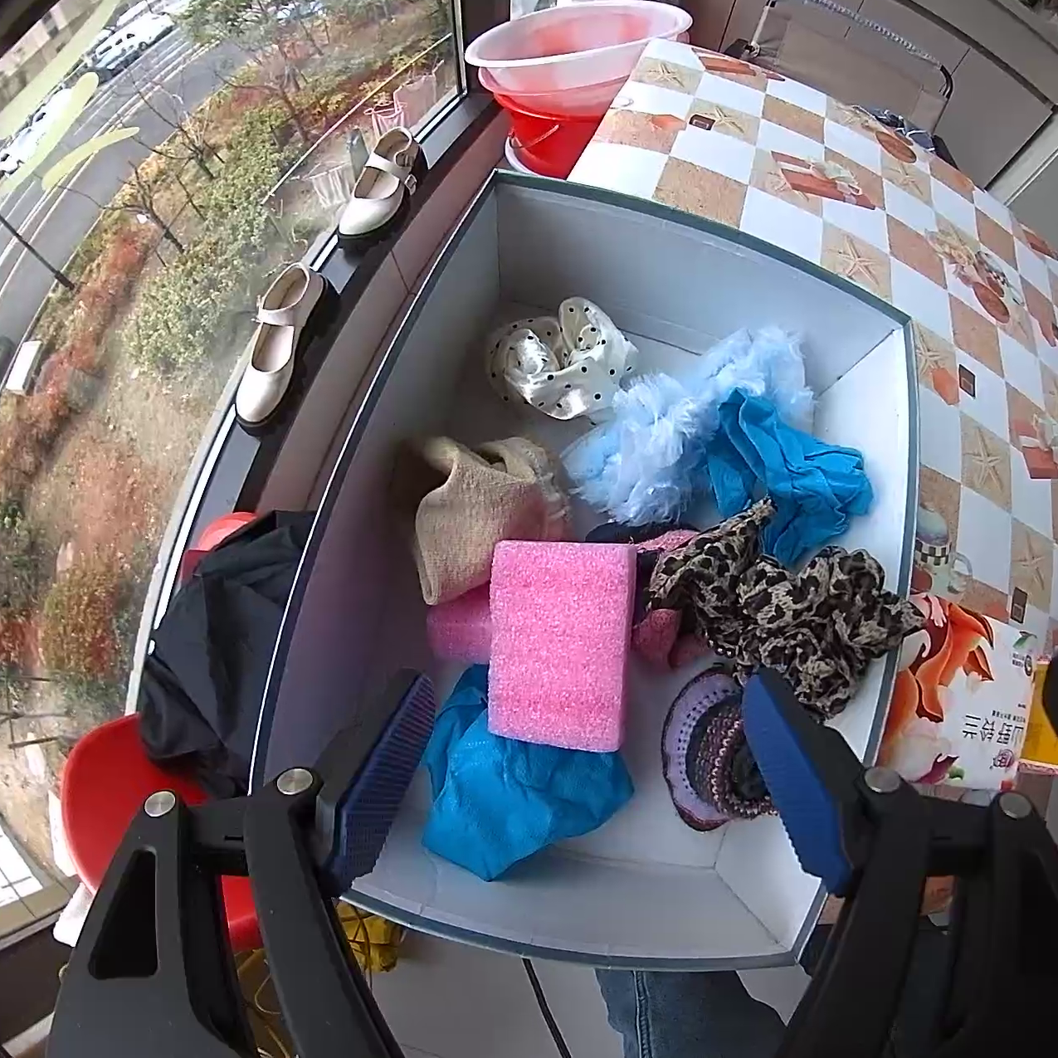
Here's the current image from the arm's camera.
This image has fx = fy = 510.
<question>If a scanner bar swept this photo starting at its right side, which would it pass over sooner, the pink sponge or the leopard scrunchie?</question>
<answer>The leopard scrunchie</answer>
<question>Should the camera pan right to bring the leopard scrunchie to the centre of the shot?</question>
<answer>Yes</answer>
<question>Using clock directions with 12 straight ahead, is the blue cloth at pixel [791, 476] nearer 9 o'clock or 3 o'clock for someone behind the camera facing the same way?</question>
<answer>3 o'clock</answer>
